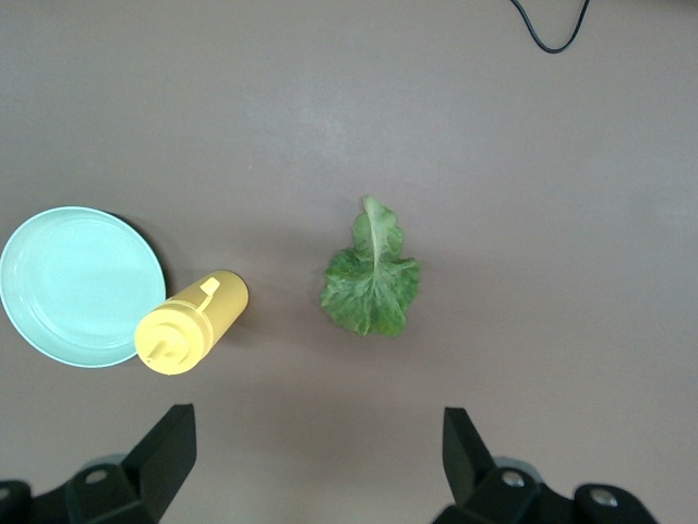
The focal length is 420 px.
The lettuce leaf is where the yellow squeeze bottle has to end up. Which way does it move, left or right?

right

The mint-green plate at (68, 278) is the destination. Which way should the yellow squeeze bottle be pushed: left or right?

left

Based on the photo, is the lettuce leaf too wide to grip with fingers that open to 200 mm? Return a boolean.

false

